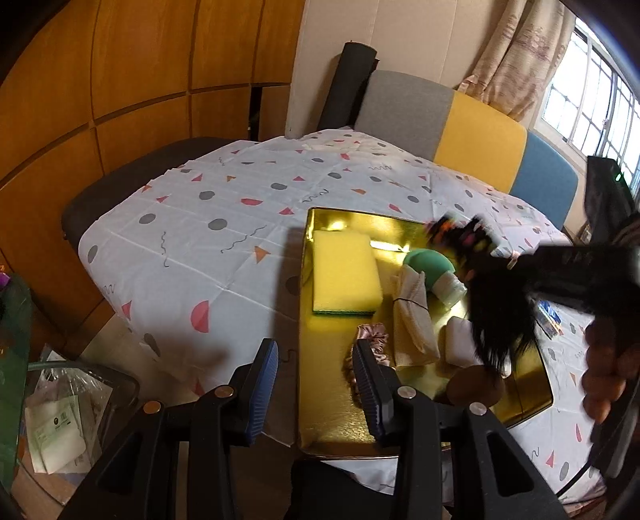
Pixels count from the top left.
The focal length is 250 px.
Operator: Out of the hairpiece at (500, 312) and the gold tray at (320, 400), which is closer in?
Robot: the hairpiece
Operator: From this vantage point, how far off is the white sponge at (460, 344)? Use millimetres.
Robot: 224 mm
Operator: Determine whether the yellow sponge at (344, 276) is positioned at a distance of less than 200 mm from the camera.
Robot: no
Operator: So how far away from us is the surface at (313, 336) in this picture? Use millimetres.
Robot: 238 mm
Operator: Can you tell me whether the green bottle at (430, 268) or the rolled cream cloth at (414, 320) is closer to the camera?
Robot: the rolled cream cloth
